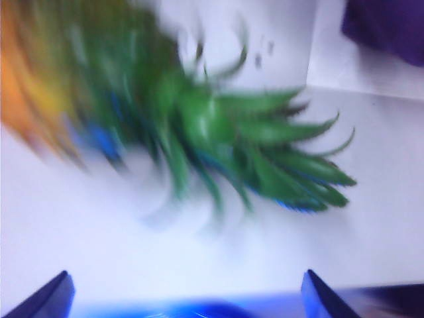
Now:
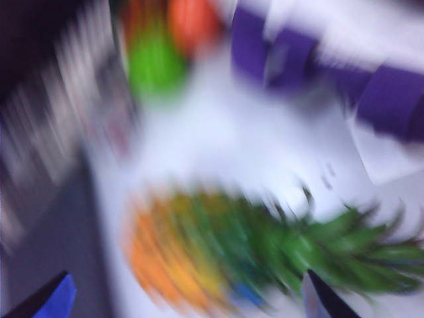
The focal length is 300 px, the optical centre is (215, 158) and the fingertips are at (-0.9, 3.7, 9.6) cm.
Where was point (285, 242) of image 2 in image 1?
[185, 96]
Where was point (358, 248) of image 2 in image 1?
[273, 142]
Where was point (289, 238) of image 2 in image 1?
[193, 94]
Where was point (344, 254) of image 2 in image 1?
[252, 142]
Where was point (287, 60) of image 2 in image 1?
out of view
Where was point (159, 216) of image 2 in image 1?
out of view
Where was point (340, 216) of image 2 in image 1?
[268, 98]
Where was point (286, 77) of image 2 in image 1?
out of view
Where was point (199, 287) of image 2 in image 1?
[24, 96]
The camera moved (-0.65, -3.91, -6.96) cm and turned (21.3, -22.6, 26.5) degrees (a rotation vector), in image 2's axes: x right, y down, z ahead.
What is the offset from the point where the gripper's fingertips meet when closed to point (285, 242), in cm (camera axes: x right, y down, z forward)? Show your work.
In image 1: (185, 96)
Lens distortion: small
Corrected for the turn = (185, 96) rotated by (-21.3, 22.6, -26.5) degrees = (304, 198)
Shift in y = 198 - 242 = -44 px
Pixels from centre = 198 - 158 = 40 px
Depth = (focal length * move down - pixels from centre * move ahead) / shift = (300 * (-3.91) - 40 * (-6.96)) / (-44) = (-1173 - (-278.4)) / (-44) = -894.6 / (-44) = 20.3 cm
Right of the camera = (x - centre x) * depth / focal length = (285 - 215) * 20.3 / 300 = 4.7 cm
Down from the camera = (y - centre y) * depth / focal length = (242 - 158) * 20.3 / 300 = 5.7 cm
From the fingertips = (right, down, depth) - fingertips = (4.7, 5.7, 20.3) - (-0.9, 3.7, 9.6) = (5.6, 2.0, 10.7) cm
Is that point where the fingertips would close? no
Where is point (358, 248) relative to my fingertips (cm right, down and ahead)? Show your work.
In image 1: (273, 142)
Lens distortion: small
Corrected for the turn = (273, 142) rotated by (-21.3, 22.6, -26.5) degrees = (427, 199)
Shift in x = 427 - 358 = 69 px
Pixels from centre = 427 - 215 = 212 px
Depth = (focal length * move right - pixels from centre * move ahead) / shift = (300 * (-0.65) - 212 * (-6.96)) / 69 = (-195 - (-1475.52)) / 69 = 1280.52 / 69 = 18.6 cm
Right of the camera = (x - centre x) * depth / focal length = (358 - 215) * 18.6 / 300 = 8.9 cm
Down from the camera = (y - centre y) * depth / focal length = (248 - 158) * 18.6 / 300 = 5.6 cm
From the fingertips = (right, down, depth) - fingertips = (8.9, 5.6, 18.6) - (-0.9, 3.7, 9.6) = (9.8, 1.9, 9.0) cm
Is that point where the fingertips would close? no
